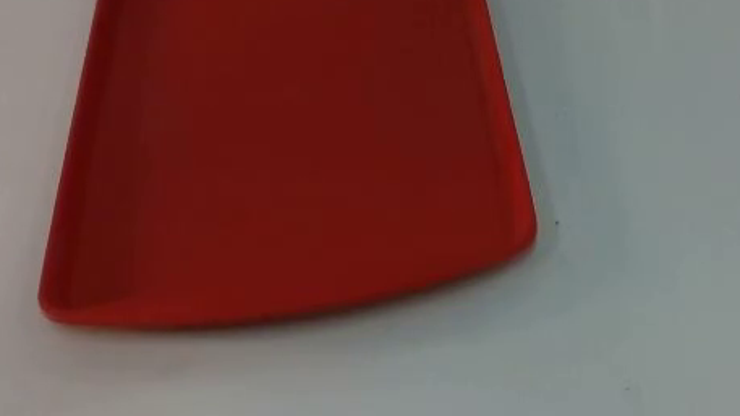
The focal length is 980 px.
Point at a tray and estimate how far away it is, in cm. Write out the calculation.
Location: (287, 101)
Opposite edges: (68, 138), (500, 72)
Size in pixels = sqrt((500 - 68)**2 + (138 - 72)**2) = 437 px
Physical size ~ 25.6 cm
Depth = focal length * physical size / size in pixels = 980 * 25.6 / 437 = 57.4 cm
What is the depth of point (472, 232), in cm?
52.6
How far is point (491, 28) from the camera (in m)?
0.622
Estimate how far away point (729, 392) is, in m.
0.452
